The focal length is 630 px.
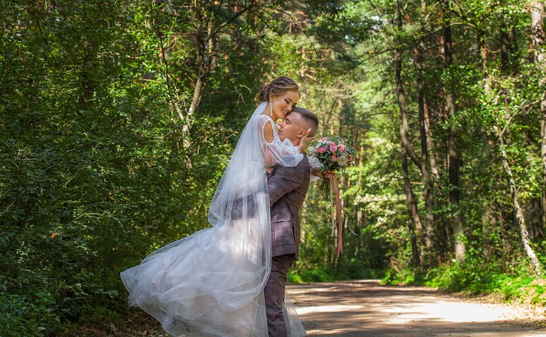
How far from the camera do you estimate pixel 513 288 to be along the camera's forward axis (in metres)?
13.4

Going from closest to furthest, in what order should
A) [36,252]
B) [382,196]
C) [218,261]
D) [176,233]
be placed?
[218,261]
[36,252]
[176,233]
[382,196]

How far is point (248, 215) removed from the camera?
16.6 ft

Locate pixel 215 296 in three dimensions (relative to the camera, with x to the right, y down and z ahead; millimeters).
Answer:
(-444, 983, 4852)

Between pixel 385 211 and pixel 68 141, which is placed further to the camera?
pixel 385 211

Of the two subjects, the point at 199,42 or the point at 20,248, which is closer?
the point at 20,248

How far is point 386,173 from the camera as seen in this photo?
3412 centimetres

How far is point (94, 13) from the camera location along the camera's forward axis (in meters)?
8.05

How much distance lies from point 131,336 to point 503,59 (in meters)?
13.4

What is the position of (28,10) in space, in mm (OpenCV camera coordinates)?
(-2927, -1902, 7590)

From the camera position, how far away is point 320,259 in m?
42.0

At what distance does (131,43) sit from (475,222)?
45.7 ft

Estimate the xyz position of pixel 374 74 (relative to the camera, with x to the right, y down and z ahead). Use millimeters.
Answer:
(5523, -5094, 34406)

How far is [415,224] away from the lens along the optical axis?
29125mm

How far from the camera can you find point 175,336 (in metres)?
4.92

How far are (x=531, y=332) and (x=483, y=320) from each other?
6.31 feet

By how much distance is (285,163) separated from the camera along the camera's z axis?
5.07 m

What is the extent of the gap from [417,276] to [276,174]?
2311cm

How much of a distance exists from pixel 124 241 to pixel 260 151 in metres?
3.50

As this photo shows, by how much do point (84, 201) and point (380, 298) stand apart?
40.4 ft

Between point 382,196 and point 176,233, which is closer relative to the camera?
point 176,233

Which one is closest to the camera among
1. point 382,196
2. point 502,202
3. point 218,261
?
point 218,261

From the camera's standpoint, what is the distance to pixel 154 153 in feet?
31.8
